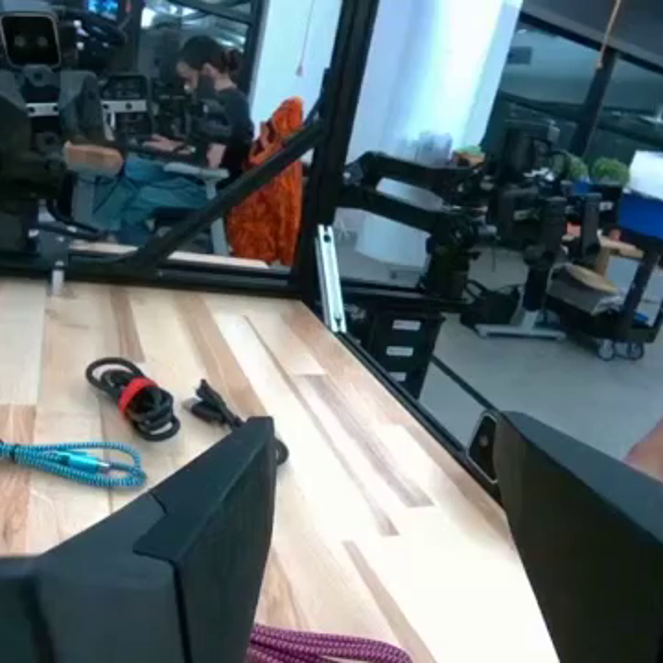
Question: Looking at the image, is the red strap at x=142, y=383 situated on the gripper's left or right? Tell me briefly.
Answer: Pretty sure it's left.

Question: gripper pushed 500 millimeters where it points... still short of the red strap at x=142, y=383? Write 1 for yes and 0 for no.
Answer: 0

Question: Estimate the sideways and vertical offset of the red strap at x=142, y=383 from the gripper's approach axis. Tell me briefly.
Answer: Shift 151 millimeters to the left and 128 millimeters down.

